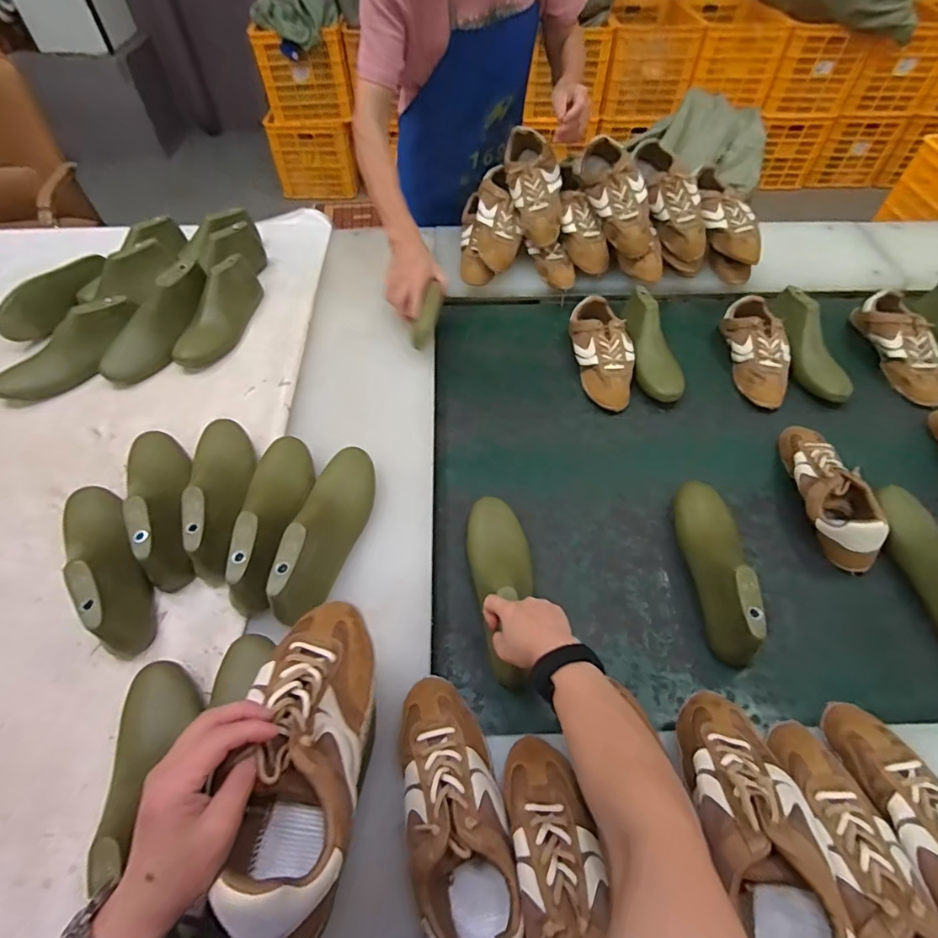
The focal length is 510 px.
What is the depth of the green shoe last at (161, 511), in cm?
69.6
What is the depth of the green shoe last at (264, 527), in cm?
68.3
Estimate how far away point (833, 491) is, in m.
0.728
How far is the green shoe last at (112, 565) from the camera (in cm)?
65.3
